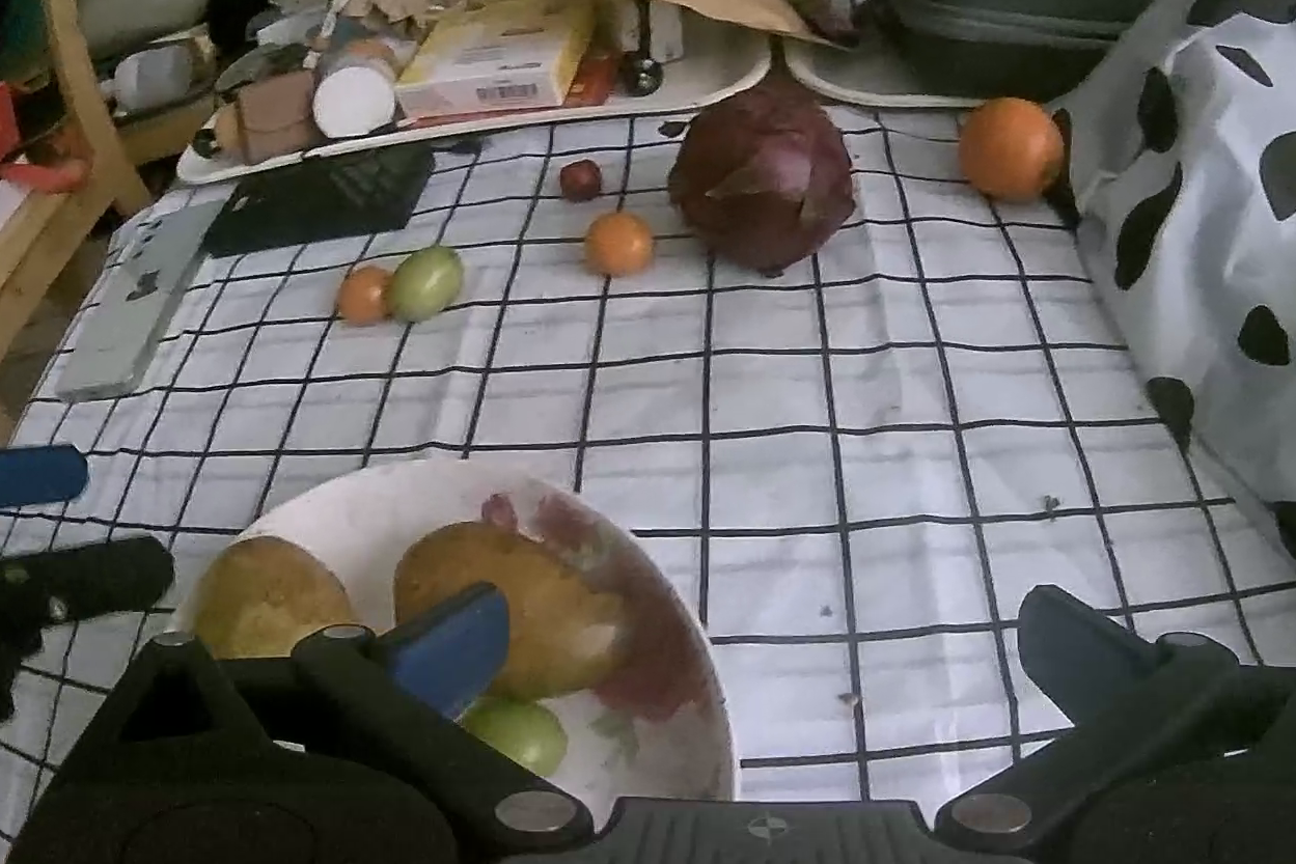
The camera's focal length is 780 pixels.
The tiny dark red fruit at (580,179) is the destination. Which way should the white plate at (362,501) be pushed: left or right?
Answer:
right
For the white plate at (362,501), the stationary target, which direction must the big dark red fruit at (762,179) be moved horizontally in the image?
Answer:
left
Image question: is the big dark red fruit at (762,179) up or down from the white plate at (362,501)?
Answer:
up
